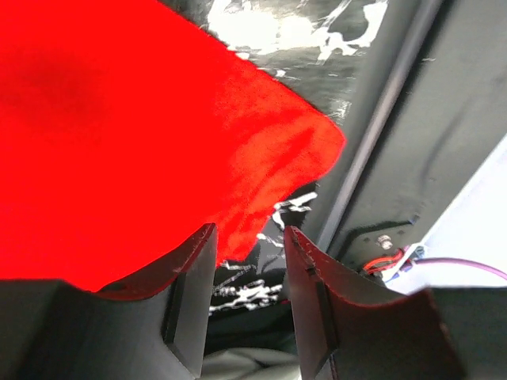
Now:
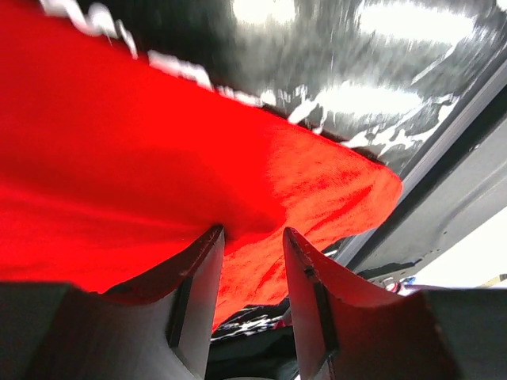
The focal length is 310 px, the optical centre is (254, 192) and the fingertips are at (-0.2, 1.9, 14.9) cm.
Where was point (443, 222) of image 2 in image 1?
[426, 165]
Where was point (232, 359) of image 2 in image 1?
[235, 333]
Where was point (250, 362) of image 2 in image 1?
[254, 335]
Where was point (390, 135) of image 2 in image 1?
[324, 39]
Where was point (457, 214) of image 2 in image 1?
[438, 156]
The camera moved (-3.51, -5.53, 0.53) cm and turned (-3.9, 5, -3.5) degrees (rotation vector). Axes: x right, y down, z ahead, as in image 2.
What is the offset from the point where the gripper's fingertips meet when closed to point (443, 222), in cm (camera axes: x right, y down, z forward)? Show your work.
Same point in image 1: (426, 165)
Lens distortion: small
With the camera's turn undone = (426, 165) rotated by (3.9, -5, 3.5) degrees = (395, 155)
Disparity in y = 155 − 222 = -67 px
Pixels from centre = 155 − 192 = -37 px
Depth = (focal length × move down − pixels from centre × move ahead) / disparity = (310 × (-5.53) − (-37) × 0.53) / (-67) = (-1714.3 − (-19.61)) / (-67) = -1694.69 / (-67) = 25.3 cm
Right of the camera = (x − centre x) × depth / focal length = (443 − 254) × 25.3 / 310 = 15.4 cm
Down from the camera = (y − centre y) × depth / focal length = (222 − 192) × 25.3 / 310 = 2.4 cm
From the fingertips = (right, down, depth) − fingertips = (15.4, 2.4, 25.3) − (-0.2, 1.9, 14.9) = (15.6, 0.5, 10.4) cm
Between the fingers? no
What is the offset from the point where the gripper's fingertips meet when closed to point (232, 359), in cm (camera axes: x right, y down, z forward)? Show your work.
Same point in image 1: (235, 333)
Lens distortion: small
With the camera's turn undone = (235, 333) rotated by (3.9, -5, 3.5) degrees = (201, 307)
Disparity in y = 307 − 359 = -52 px
Pixels from centre = 307 − 192 = 115 px
Depth = (focal length × move down − pixels from centre × move ahead) / disparity = (310 × (-5.53) − 115 × 0.53) / (-52) = (-1714.3 − 60.95) / (-52) = -1775.25 / (-52) = 34.1 cm
Right of the camera = (x − centre x) × depth / focal length = (232 − 254) × 34.1 / 310 = -2.4 cm
Down from the camera = (y − centre y) × depth / focal length = (359 − 192) × 34.1 / 310 = 18.4 cm
From the fingertips = (right, down, depth) − fingertips = (-2.4, 18.4, 34.1) − (-0.2, 1.9, 14.9) = (-2.2, 16.5, 19.2) cm
Between the fingers? no
